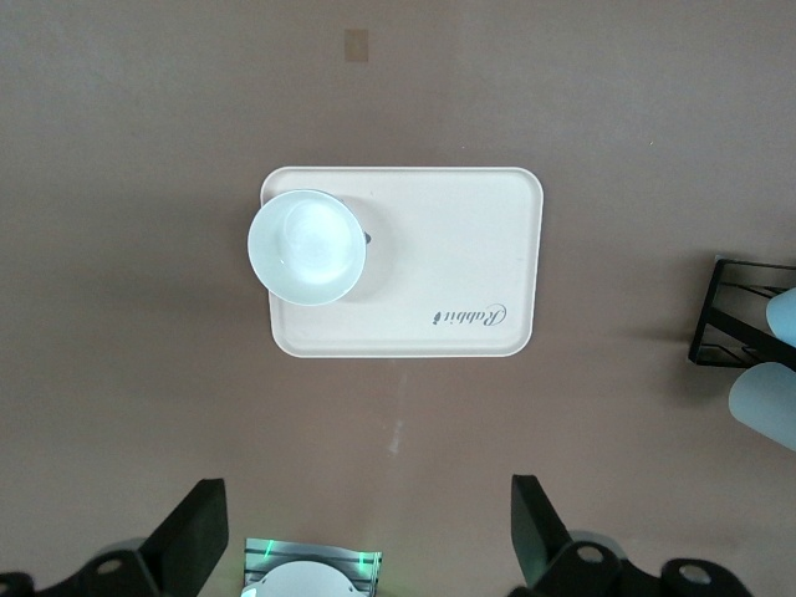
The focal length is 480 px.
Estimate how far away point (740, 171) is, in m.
0.525
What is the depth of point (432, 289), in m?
0.563
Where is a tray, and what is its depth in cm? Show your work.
Location: (445, 286)
Edge pixels: (401, 356), (402, 168)
Size in pixels = sqrt((402 - 401)**2 + (356 - 168)**2) = 188 px
True size ~ 22.0 cm
Depth = focal length * true size / size in pixels = 480 * 22.0 / 188 = 56.2 cm
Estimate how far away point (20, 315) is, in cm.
56.9
